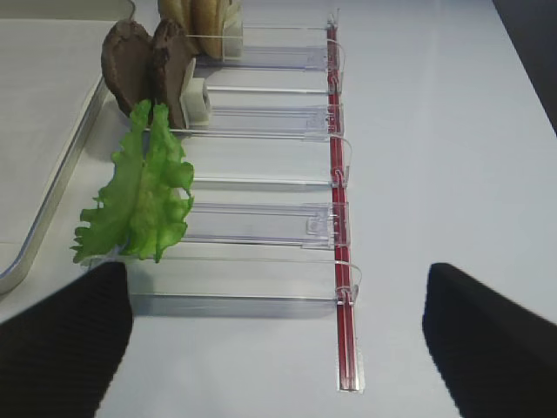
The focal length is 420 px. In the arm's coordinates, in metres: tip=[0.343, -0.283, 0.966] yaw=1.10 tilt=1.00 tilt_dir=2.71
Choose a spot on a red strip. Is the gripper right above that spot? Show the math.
Red strip: pixel (345, 311)
Spot straight below the gripper: (294, 398)
Error right in the image ≈ 0.036 m
Error up in the image ≈ 0.055 m
Image right, in the arm's axes = (cos(yaw), sin(yaw)) = (cos(1.10), sin(1.10)) = (0.454, 0.891)
Image up, in the arm's axes = (-sin(yaw), cos(yaw)) = (-0.891, 0.454)
Move = error right × image right + error up × image up = 0.036 × (0.454, 0.891) + 0.055 × (-0.891, 0.454) = (-0.033, 0.057) m
New position = tip + move = (0.343, -0.283) + (-0.033, 0.057) = (0.310, -0.226) m
Distance to move = √((-0.033)² + 0.057²) = 0.066 m
Lined up (within 0.02 m)? 0.066 ≥ 0.02, so no
